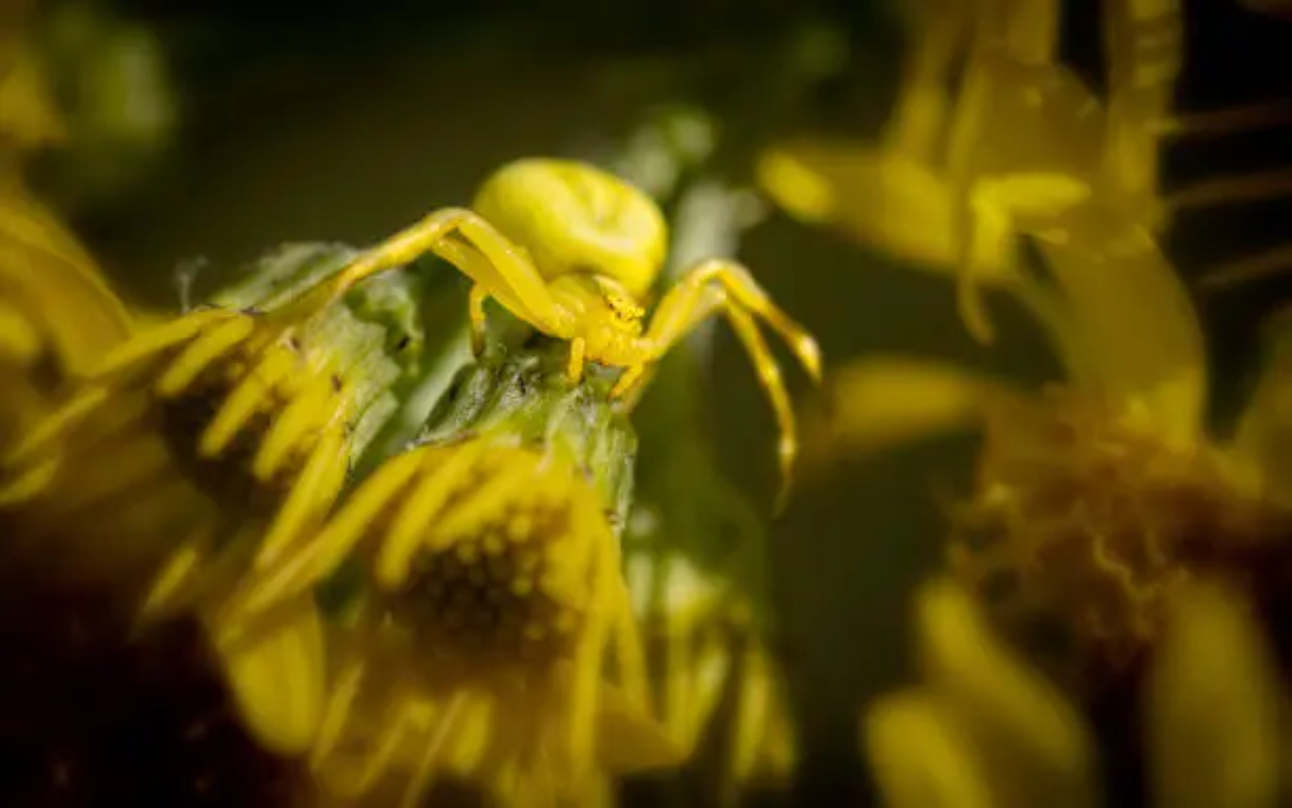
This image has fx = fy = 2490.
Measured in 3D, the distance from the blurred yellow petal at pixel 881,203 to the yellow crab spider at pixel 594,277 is 1.3 cm.
